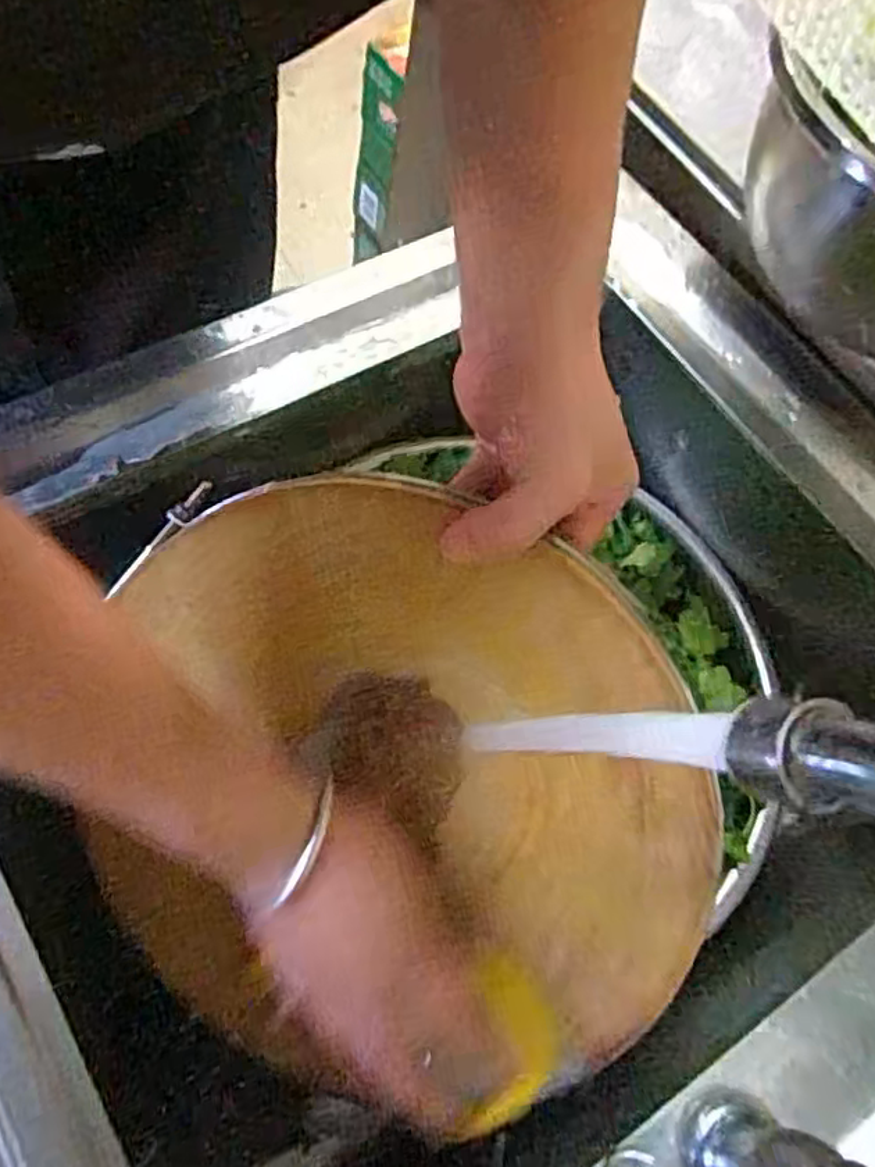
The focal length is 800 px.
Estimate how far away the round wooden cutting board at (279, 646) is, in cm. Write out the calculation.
Endpoints: (80, 823), (724, 823)
Actual size ≈ 30.6 cm
Size in pixels = 724 − 80 = 644 px
Distance from the camera = focal length × actual size ÷ size in pixels = 800 × 30.6 ÷ 644 = 38.0 cm
